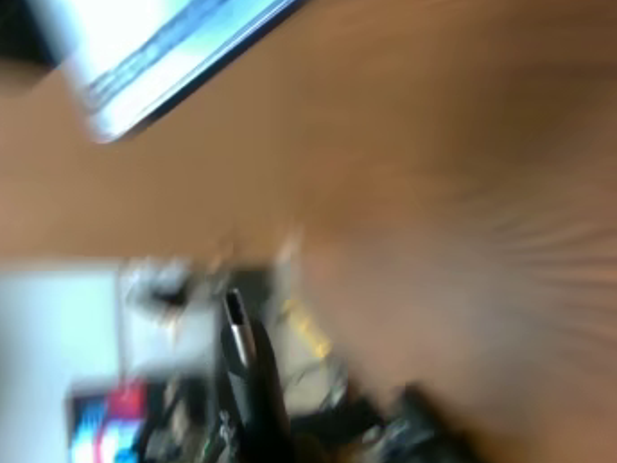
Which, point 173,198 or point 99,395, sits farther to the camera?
point 99,395

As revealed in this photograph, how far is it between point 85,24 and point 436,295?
409 mm

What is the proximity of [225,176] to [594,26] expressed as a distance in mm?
623

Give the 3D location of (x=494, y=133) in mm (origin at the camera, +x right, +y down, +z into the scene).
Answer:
(133, -70, 425)

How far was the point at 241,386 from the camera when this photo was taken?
0.088 m

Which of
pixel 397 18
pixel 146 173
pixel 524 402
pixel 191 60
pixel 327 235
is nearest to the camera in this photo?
pixel 191 60

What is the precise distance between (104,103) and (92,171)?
742 mm

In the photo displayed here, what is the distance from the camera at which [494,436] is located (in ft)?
1.435

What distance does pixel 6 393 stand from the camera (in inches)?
136.28

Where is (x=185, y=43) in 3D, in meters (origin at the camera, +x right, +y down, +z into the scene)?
(-0.030, -0.045, 0.140)

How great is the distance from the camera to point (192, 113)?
859 mm

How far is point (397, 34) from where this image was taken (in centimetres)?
55.6

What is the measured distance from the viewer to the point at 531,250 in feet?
1.288

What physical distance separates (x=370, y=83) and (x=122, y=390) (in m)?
3.242

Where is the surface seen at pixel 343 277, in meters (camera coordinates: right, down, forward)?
(0.041, 0.055, 0.703)

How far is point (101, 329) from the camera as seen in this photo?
354.5 centimetres

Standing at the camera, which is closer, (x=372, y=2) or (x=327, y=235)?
(x=372, y=2)

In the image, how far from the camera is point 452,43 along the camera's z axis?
470 millimetres

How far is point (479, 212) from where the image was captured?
0.445 meters

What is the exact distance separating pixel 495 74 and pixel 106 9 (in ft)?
1.096

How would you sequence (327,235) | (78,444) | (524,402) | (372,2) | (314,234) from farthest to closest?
(78,444), (314,234), (327,235), (372,2), (524,402)

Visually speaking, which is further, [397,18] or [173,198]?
[173,198]

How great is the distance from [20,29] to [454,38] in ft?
1.162
